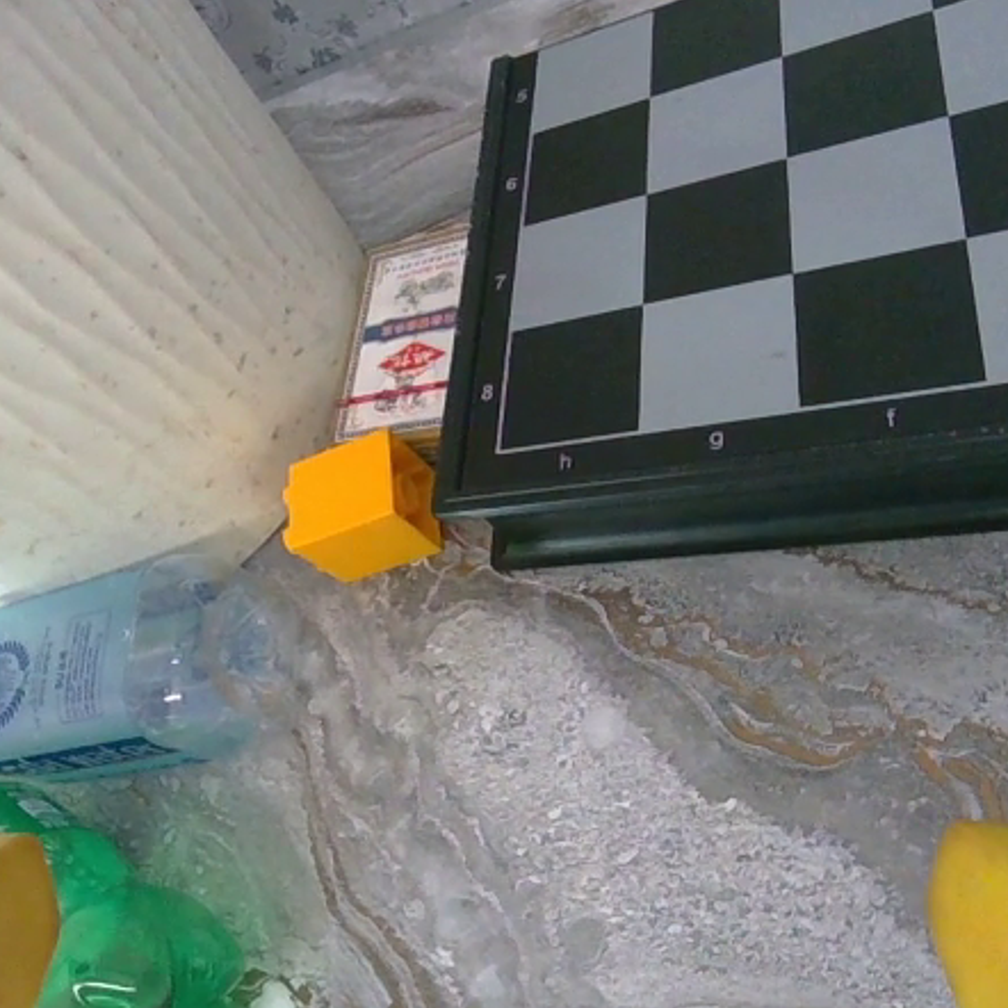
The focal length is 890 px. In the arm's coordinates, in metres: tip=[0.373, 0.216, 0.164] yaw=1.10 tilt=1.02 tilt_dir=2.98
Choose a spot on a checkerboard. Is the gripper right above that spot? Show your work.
Checkerboard: pixel (783, 217)
Going straight down, the gripper lands at: (775, 953)
Offset right in the image ≈ 0.042 m
Offset up in the image ≈ 0.172 m
Image right, in the arm's axes = (cos(yaw), sin(yaw)) = (cos(1.10), sin(1.10)) = (0.454, 0.891)
Image up, in the arm's axes = (-sin(yaw), cos(yaw)) = (-0.891, 0.454)
Move = offset right × image right + offset up × image up = 0.042 × (0.454, 0.891) + 0.172 × (-0.891, 0.454) = (-0.134, 0.116) m
Goal = tip + move = (0.373, 0.216) + (-0.134, 0.116) = (0.239, 0.332) m
Length of the move = √((-0.134)² + 0.116²) = 0.177 m
Lined up (within 0.02 m)? 0.177 ≥ 0.02, so no
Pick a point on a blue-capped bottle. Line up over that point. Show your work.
Blue-capped bottle: pixel (158, 662)
Going straight down, the gripper lands at: (775, 953)
Offset right in the image ≈ -0.146 m
Offset up in the image ≈ 0.078 m
Image right, in the arm's axes = (cos(yaw), sin(yaw)) = (cos(1.10), sin(1.10)) = (0.454, 0.891)
Image up, in the arm's axes = (-sin(yaw), cos(yaw)) = (-0.891, 0.454)
Move = offset right × image right + offset up × image up = -0.146 × (0.454, 0.891) + 0.078 × (-0.891, 0.454) = (-0.136, -0.095) m
Goal = tip + move = (0.373, 0.216) + (-0.136, -0.095) = (0.237, 0.121) m
Length of the move = √((-0.136)² + (-0.095)²) = 0.166 m
Already lined up (within 0.02 m)? 0.166 ≥ 0.02, so no
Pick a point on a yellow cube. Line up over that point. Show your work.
Yellow cube: pixel (356, 500)
Going straight down, the gripper lands at: (775, 953)
Offset right in the image ≈ -0.097 m
Offset up in the image ≈ 0.129 m
Image right, in the arm's axes = (cos(yaw), sin(yaw)) = (cos(1.10), sin(1.10)) = (0.454, 0.891)
Image up, in the arm's axes = (-sin(yaw), cos(yaw)) = (-0.891, 0.454)
Move = offset right × image right + offset up × image up = -0.097 × (0.454, 0.891) + 0.129 × (-0.891, 0.454) = (-0.159, -0.028) m
Goal = tip + move = (0.373, 0.216) + (-0.159, -0.028) = (0.214, 0.188) m
Length of the move = √((-0.159)² + (-0.028)²) = 0.161 m
Already lined up (within 0.02 m)? 0.161 ≥ 0.02, so no
